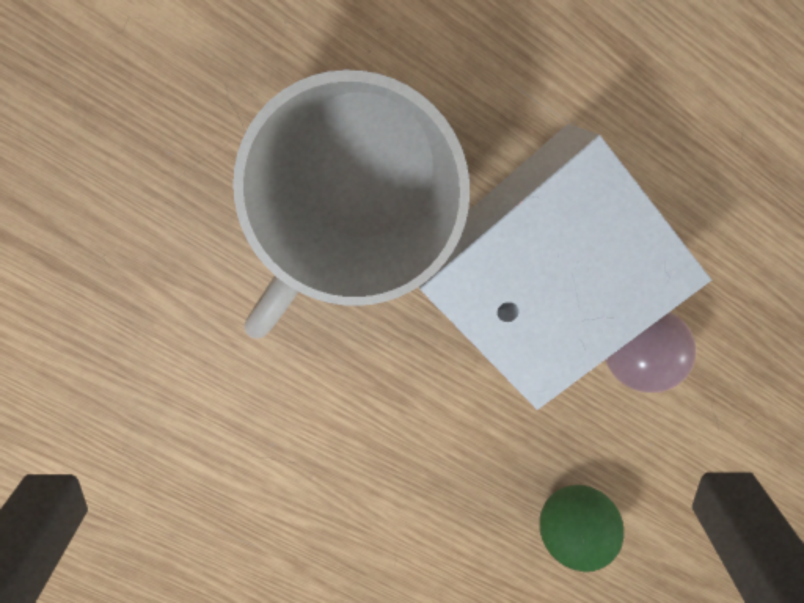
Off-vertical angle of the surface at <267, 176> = 5 degrees
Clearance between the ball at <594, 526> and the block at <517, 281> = 7.1 cm
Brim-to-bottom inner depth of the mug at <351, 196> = 6.1 cm
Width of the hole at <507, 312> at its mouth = 0.9 cm
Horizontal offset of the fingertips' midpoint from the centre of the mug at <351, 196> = 3.0 cm
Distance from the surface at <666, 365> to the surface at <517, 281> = 7.9 cm
